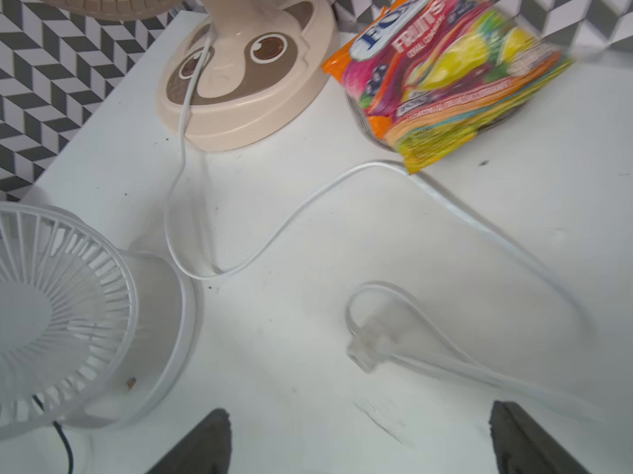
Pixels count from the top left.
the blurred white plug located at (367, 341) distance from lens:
19.9 centimeters
